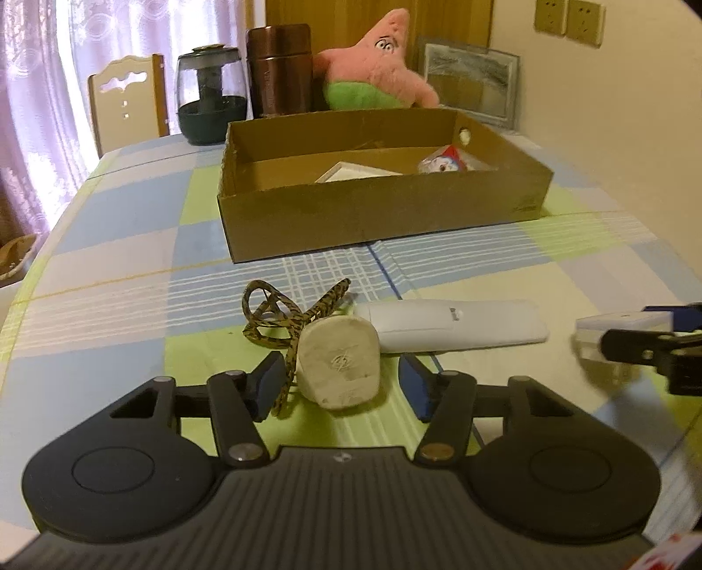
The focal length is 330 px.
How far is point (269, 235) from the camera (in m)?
0.26
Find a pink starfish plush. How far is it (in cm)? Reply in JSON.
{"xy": [369, 74], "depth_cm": 45.9}
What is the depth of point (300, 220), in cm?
25.6
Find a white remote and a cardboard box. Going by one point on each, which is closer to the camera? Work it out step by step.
White remote: pixel (413, 325), depth ≈ 20.2 cm
Cardboard box: pixel (274, 210), depth ≈ 24.3 cm
Comparison: 20.2 < 24.3
Answer: white remote
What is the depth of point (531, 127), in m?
0.55
